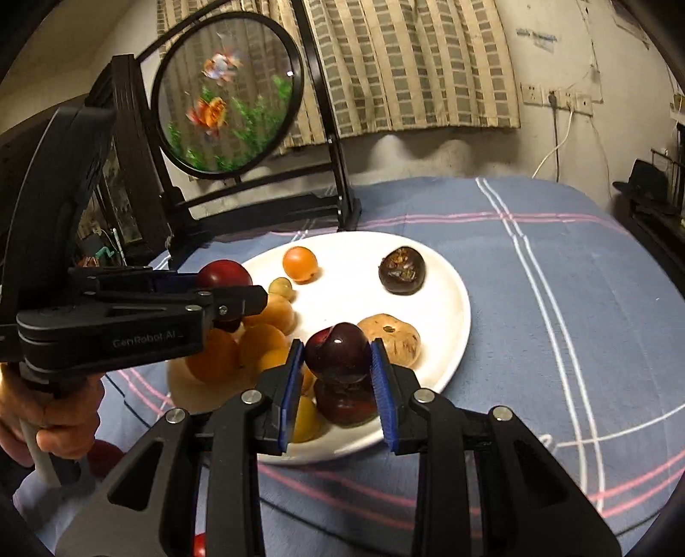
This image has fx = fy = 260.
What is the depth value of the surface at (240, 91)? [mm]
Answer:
About 302 mm.
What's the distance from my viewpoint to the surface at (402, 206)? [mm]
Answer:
Looks like 392 mm.
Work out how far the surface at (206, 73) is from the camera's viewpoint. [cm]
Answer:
Maybe 28.2 cm.
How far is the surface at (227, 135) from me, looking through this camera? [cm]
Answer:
About 34.8 cm from the camera.
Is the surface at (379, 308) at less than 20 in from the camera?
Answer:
Yes.
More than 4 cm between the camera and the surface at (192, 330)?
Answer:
Yes.
